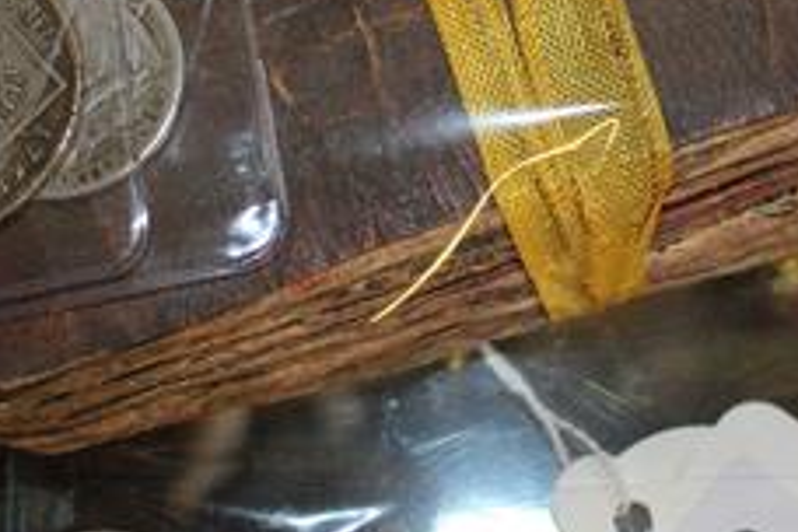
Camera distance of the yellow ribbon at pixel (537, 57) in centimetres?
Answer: 30.3 centimetres
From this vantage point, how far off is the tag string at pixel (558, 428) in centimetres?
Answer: 33.5 centimetres
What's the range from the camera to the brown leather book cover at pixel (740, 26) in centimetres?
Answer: 30.3 centimetres
